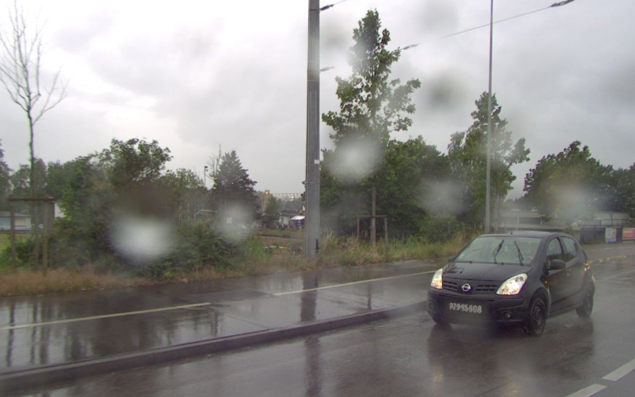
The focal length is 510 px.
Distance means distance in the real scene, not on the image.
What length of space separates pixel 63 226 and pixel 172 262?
2374 mm

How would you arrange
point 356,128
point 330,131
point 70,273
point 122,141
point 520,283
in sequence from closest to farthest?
point 520,283
point 70,273
point 122,141
point 330,131
point 356,128

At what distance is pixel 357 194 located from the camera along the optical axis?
62198 millimetres

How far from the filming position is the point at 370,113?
731 inches

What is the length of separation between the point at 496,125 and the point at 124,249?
74.6 ft

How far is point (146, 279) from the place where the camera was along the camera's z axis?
10.3 metres

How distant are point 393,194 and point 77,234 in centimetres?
5271

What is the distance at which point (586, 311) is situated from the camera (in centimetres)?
892

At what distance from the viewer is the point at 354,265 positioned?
15.6m

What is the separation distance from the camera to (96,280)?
9392 millimetres

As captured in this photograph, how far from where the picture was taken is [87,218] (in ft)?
34.6

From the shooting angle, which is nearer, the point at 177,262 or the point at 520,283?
the point at 520,283

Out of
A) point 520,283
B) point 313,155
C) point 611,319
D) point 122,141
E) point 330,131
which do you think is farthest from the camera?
point 330,131

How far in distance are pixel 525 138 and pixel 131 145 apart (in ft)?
73.2

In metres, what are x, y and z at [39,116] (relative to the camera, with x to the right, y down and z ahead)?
(-5.34, -1.52, 9.39)

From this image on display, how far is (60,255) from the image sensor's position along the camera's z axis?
392 inches

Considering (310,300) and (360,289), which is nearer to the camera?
(310,300)

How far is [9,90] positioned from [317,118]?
8.53m

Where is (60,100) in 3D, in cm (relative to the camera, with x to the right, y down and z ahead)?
(-514, -190, 980)

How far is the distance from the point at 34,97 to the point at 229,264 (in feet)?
18.3

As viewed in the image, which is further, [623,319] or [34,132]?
[34,132]

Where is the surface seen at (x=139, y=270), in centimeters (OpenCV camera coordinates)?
(-377, 146, 1040)

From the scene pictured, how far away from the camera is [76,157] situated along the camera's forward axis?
34.9 feet
